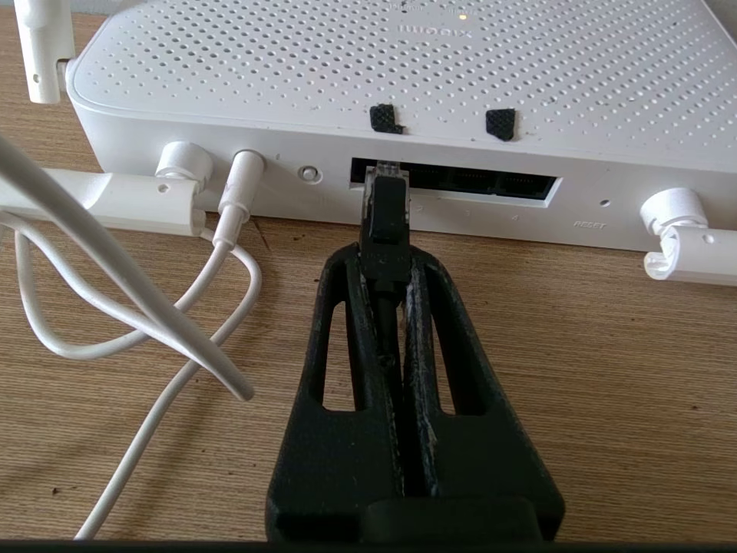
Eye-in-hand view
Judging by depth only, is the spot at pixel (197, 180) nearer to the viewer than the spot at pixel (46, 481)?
no

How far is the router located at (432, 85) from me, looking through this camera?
13.4 centimetres

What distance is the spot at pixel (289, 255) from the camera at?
13.9 centimetres

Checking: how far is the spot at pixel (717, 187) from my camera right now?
13.2 centimetres

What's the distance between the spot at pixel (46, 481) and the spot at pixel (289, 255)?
7.7 centimetres

